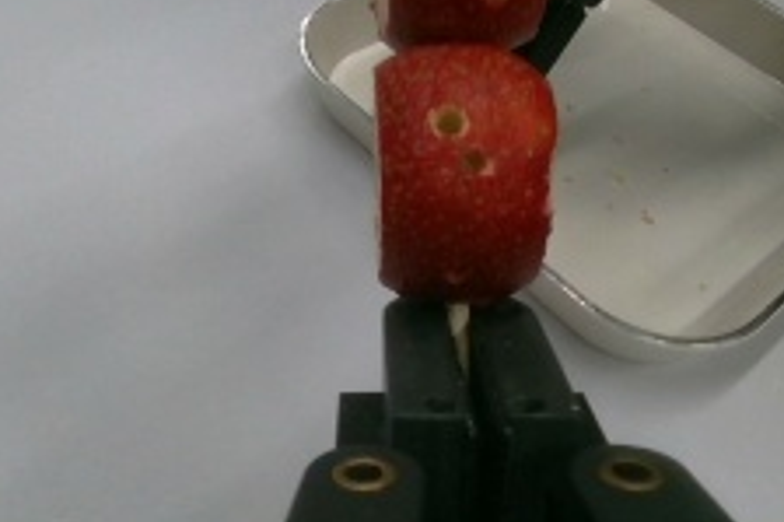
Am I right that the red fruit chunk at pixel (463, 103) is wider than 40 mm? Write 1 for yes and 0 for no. 0
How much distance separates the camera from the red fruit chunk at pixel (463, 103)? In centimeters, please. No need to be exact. The red fruit chunk at pixel (463, 103) sits about 9 cm away.
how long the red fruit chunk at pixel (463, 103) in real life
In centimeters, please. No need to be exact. Around 3 cm long.
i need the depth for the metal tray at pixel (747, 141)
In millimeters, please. I'd estimate 233 mm.
